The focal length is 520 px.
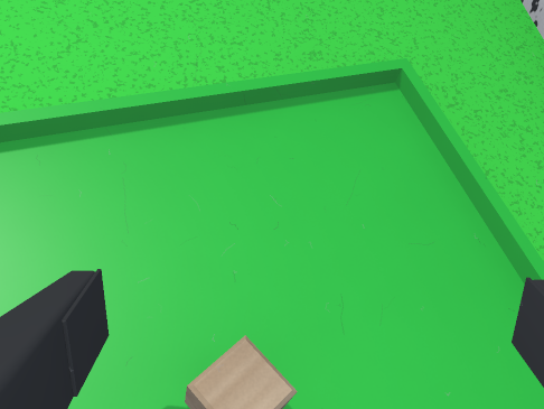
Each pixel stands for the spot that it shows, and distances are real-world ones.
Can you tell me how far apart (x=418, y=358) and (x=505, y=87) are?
15.1 centimetres

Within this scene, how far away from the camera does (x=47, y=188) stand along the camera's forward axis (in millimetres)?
173

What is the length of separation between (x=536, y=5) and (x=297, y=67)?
6.12 inches

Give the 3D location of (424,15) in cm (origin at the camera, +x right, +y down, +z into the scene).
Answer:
(7.9, -9.8, 27.1)

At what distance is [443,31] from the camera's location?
0.266 m

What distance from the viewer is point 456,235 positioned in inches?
7.55

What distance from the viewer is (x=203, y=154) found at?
19.2cm

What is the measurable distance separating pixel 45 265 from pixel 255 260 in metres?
0.065

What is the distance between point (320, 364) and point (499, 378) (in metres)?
0.059

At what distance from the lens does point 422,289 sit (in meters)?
0.177

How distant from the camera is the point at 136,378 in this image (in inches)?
5.69

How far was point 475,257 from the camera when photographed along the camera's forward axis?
188 mm

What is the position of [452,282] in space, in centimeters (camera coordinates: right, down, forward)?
(6.3, 2.7, 18.0)

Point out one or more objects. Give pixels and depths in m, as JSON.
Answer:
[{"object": "tray", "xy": [271, 253], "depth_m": 0.174}, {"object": "cube", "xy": [238, 396], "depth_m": 0.127}]

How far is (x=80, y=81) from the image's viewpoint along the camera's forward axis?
205mm
